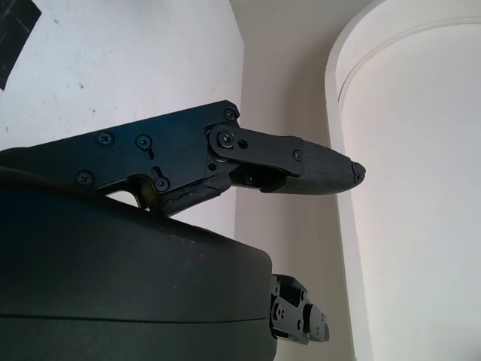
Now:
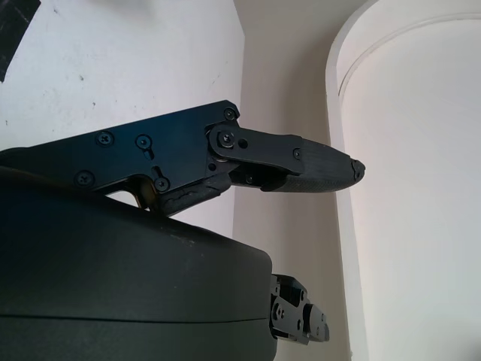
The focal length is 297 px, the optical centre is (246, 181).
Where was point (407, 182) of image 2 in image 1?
[408, 186]
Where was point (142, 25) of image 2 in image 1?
[142, 33]
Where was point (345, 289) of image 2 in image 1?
[346, 294]
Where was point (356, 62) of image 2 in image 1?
[355, 66]
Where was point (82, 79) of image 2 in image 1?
[82, 87]
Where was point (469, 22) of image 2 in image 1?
[467, 27]
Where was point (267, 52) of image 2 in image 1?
[267, 58]
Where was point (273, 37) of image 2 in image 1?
[273, 44]
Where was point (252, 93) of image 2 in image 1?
[252, 99]
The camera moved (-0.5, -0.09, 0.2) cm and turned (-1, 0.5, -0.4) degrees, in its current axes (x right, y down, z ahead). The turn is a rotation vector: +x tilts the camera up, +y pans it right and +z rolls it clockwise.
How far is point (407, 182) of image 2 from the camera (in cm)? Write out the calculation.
In image 1: (408, 186)
Lens distortion: small
With the camera's turn undone = (408, 186) rotated by (1, -0.5, 0.4) degrees = (405, 182)
Shift in x = 405 − 407 = -2 px, too small to triangulate
Estimated depth ≈ 60.7 cm
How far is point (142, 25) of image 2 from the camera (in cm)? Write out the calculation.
In image 1: (142, 33)
Lens distortion: small
With the camera's turn undone = (142, 33) rotated by (1, -0.5, 0.4) degrees = (139, 25)
Shift in x = 139 − 142 = -3 px, too small to triangulate
Estimated depth ≈ 38.8 cm
